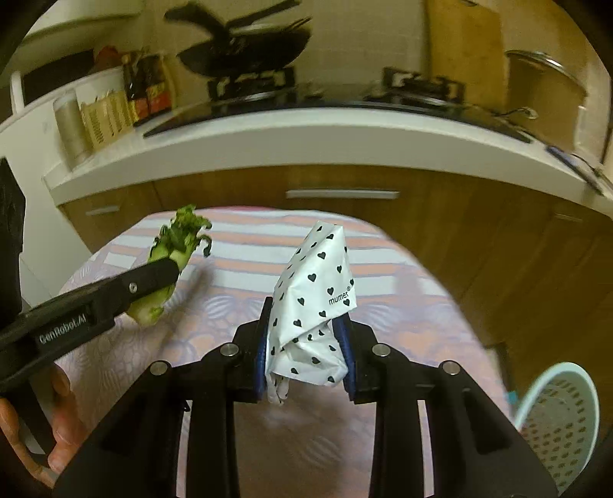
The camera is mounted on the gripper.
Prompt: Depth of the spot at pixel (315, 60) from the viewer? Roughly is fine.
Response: 59 cm

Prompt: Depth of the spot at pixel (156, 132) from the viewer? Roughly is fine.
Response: 32 cm

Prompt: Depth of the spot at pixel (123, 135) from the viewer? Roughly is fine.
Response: 48 cm

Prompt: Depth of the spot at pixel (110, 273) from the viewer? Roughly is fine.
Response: 23 cm

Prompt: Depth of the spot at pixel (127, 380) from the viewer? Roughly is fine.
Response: 15 cm

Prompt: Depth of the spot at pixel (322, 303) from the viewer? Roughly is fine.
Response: 9 cm

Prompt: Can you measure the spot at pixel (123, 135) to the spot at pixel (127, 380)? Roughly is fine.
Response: 68 cm

